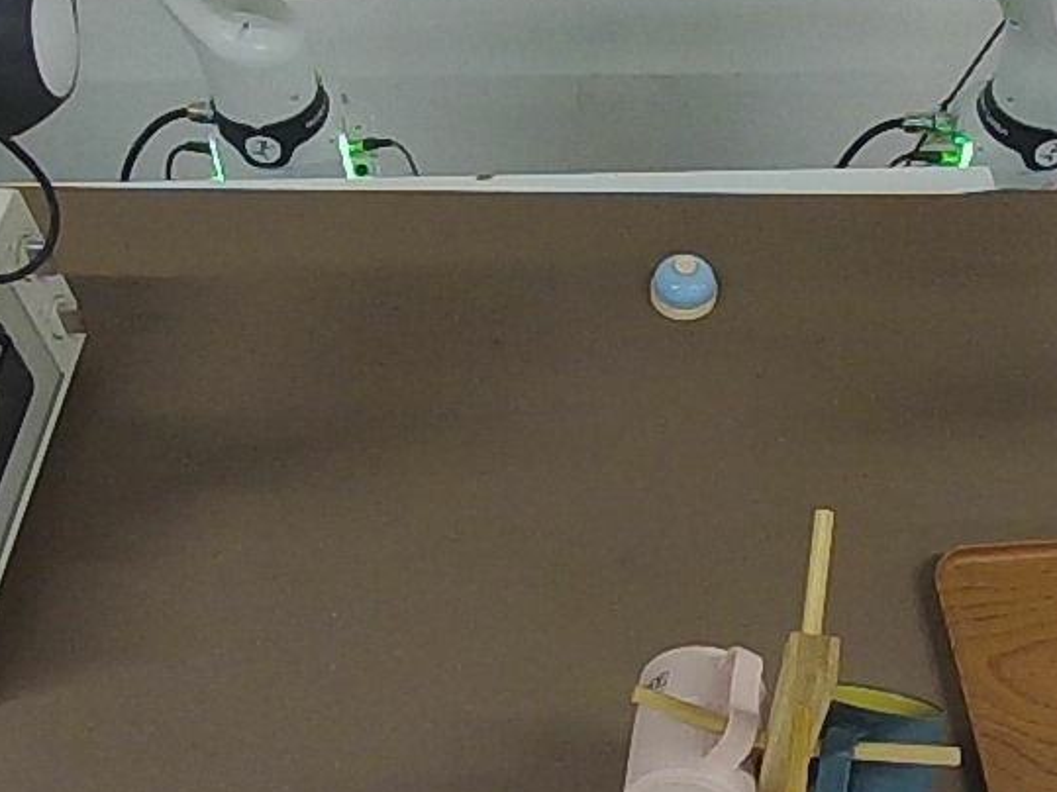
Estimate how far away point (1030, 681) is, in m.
0.930
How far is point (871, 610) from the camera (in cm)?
97.1
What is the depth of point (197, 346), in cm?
111.6
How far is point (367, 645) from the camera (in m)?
0.946
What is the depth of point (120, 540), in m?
0.994
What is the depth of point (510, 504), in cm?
102.3
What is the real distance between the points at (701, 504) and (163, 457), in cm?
46.6
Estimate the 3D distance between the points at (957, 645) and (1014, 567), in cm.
9.2
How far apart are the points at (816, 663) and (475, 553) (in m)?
0.468
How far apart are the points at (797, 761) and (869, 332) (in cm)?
63.7
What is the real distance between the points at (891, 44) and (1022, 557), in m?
1.118
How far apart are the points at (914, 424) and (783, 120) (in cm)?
102.3
